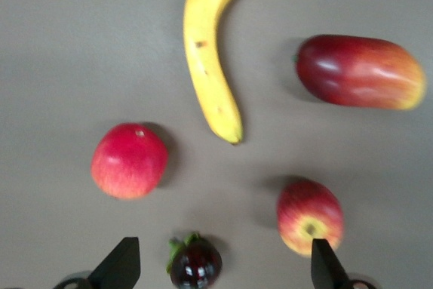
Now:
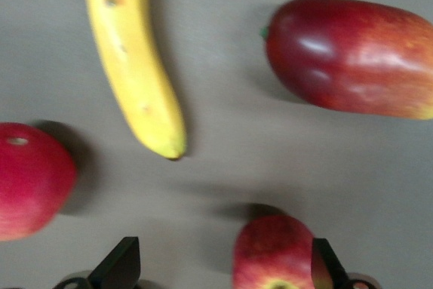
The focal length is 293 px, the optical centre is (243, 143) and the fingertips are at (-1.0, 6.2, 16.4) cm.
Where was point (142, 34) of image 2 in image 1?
[217, 63]
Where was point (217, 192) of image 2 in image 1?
[264, 166]
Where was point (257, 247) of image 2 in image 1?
[294, 197]
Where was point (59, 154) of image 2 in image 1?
[160, 142]
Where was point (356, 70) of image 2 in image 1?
[354, 80]
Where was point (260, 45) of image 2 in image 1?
[291, 65]
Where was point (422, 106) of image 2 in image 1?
[399, 100]
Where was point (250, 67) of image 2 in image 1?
[285, 80]
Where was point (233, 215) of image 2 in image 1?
[275, 183]
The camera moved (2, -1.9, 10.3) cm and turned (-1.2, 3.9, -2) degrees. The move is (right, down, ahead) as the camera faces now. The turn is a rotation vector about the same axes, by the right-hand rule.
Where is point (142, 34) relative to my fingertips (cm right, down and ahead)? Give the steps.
In image 1: (217, 63)
Lens distortion: small
With the camera's turn undone = (217, 63) rotated by (1.2, -3.9, 2) degrees = (199, 54)
Shift in x = 199 − 142 = 57 px
Pixels from centre = 199 − 243 = -44 px
Depth = (focal length × move right − pixels from centre × move ahead) / shift = (293 × 2 − (-44) × 10.3) / 57 = (586 − (-453.2)) / 57 = 1039.2 / 57 = 18.2 cm
Right of the camera = (x − centre x) × depth / focal length = (142 − 243) × 18.2 / 293 = -6.3 cm
Down from the camera = (y − centre y) × depth / focal length = (34 − 143) × 18.2 / 293 = -6.8 cm
Offset = (right, down, depth) − fingertips = (-6.3, -6.8, 18.2) − (-1.0, 6.2, 16.4) = (-5.3, -13.0, 1.8) cm
Between the fingers? no
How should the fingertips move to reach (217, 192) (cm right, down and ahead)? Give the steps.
In image 1: (264, 166)
Lens distortion: small
With the camera's turn undone = (264, 166) rotated by (1.2, -3.9, 2) degrees = (243, 160)
Shift in y = 160 − 192 = -32 px
Pixels from centre = 160 − 143 = 17 px
Depth = (focal length × move down − pixels from centre × move ahead) / shift = (293 × (-1.9) − 17 × 10.3) / (-32) = (-556.7 − 175.1) / (-32) = -731.8 / (-32) = 22.9 cm
Right of the camera = (x − centre x) × depth / focal length = (217 − 243) × 22.9 / 293 = -2.0 cm
Down from the camera = (y − centre y) × depth / focal length = (192 − 143) × 22.9 / 293 = 3.8 cm
Offset = (right, down, depth) − fingertips = (-2.0, 3.8, 22.9) − (-1.0, 6.2, 16.4) = (-1.0, -2.4, 6.5) cm
Between the fingers? no
